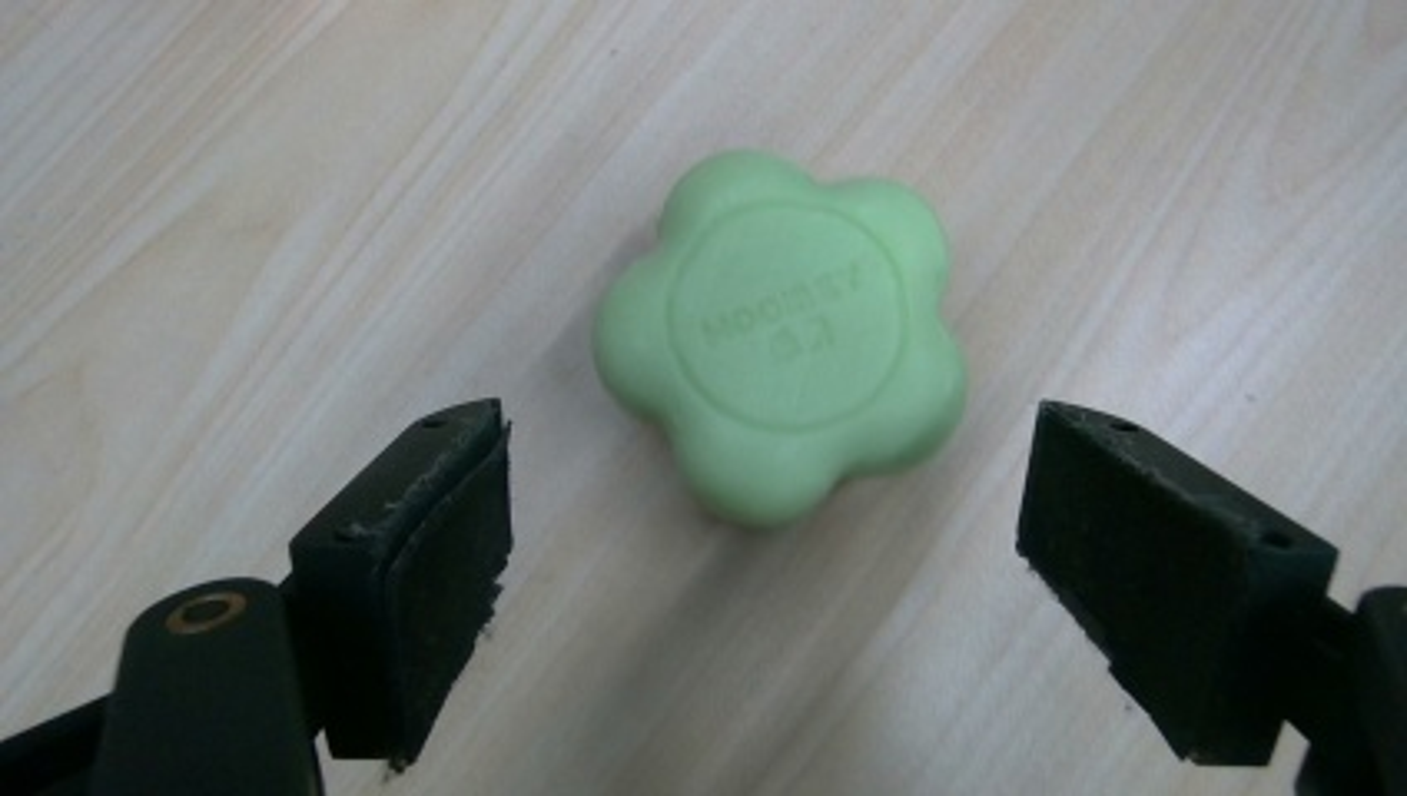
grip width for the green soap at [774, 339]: 0.06 meters
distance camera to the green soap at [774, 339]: 0.12 meters
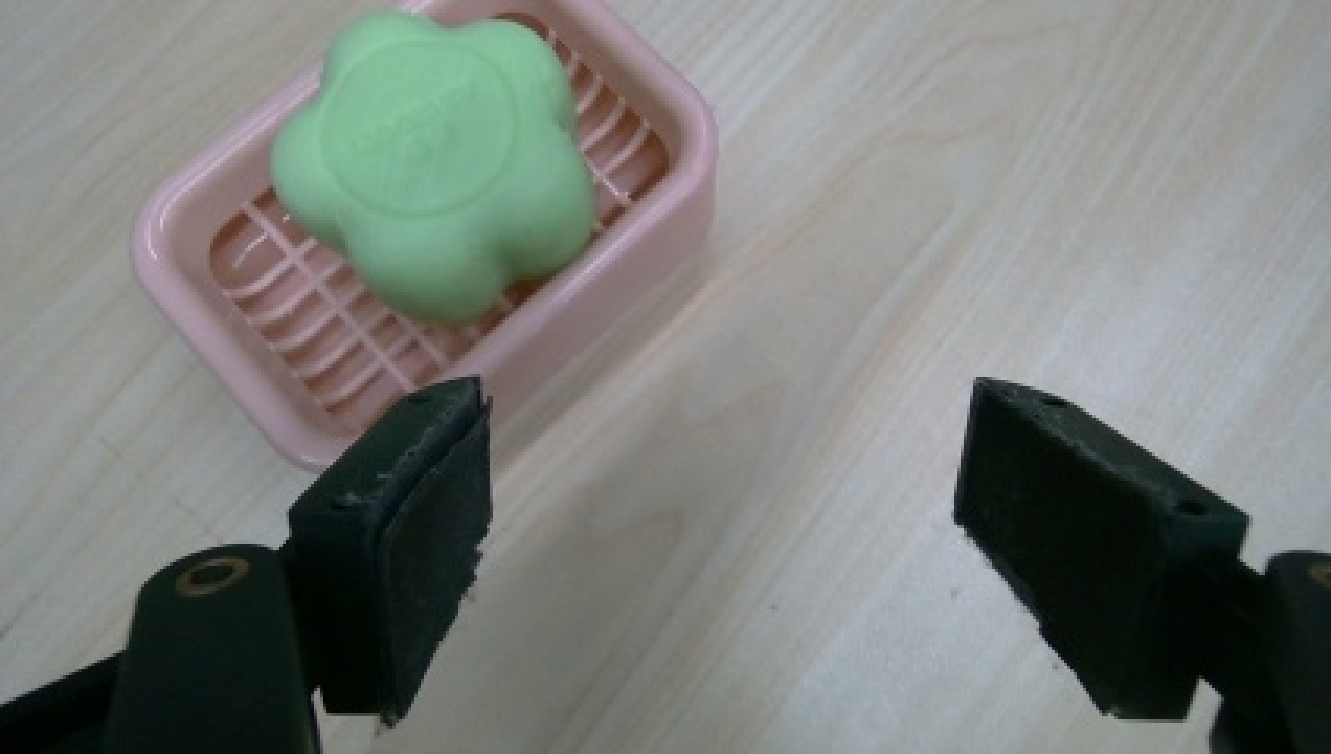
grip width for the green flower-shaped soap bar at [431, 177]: 0.06 meters
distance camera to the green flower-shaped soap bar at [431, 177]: 0.13 meters
